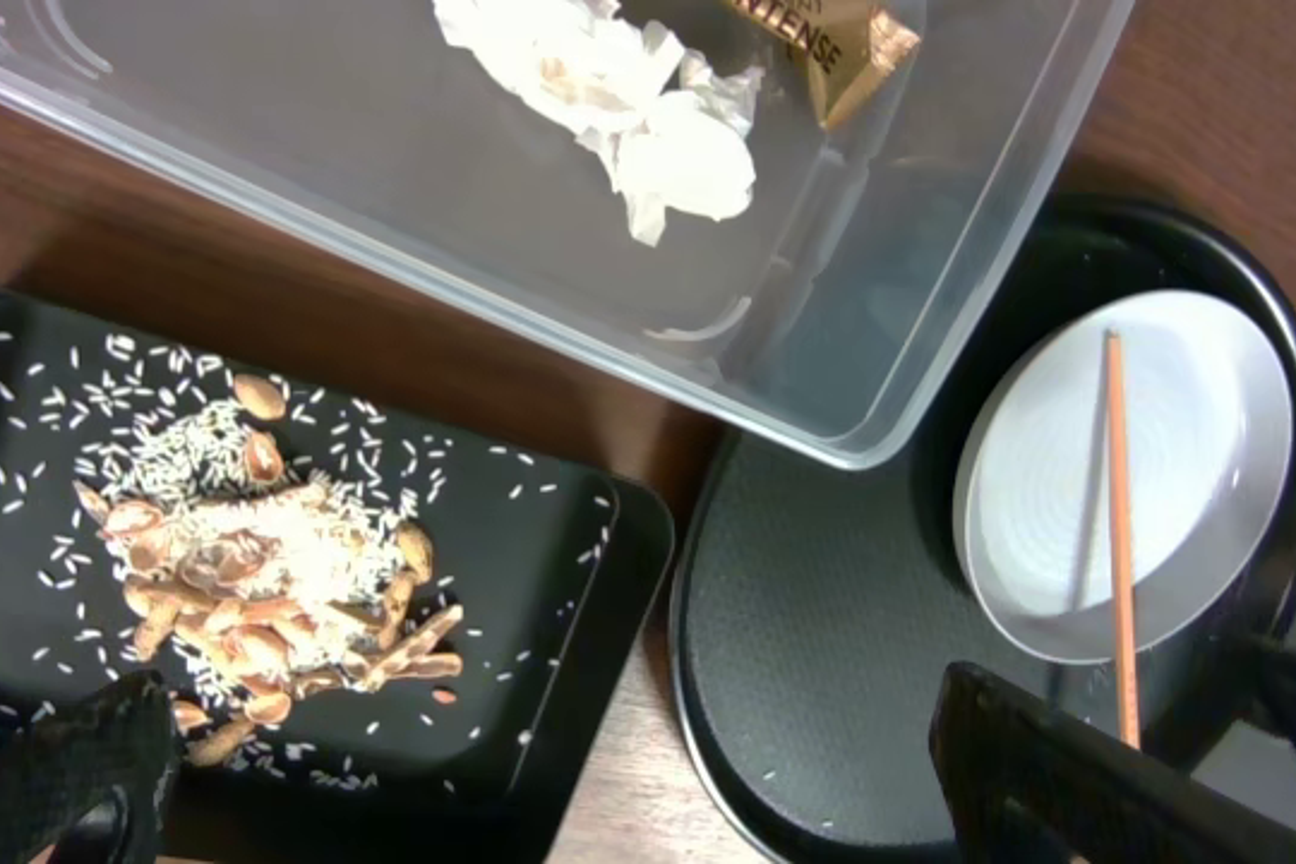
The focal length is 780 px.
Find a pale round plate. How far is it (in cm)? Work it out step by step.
Location: (1208, 392)
Edge pixels: (987, 611), (1264, 334)
Size in the image = sqrt((1264 - 987)^2 + (611 - 334)^2) = 392 px
Real size ≈ 18.5 cm
Distance from the camera = focal length * real size / size in the image = 780 * 18.5 / 392 = 36.8 cm
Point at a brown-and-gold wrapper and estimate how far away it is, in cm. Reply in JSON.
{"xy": [850, 39], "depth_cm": 28.0}
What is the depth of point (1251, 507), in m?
0.40
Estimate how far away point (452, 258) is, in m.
0.29
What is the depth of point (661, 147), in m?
0.26
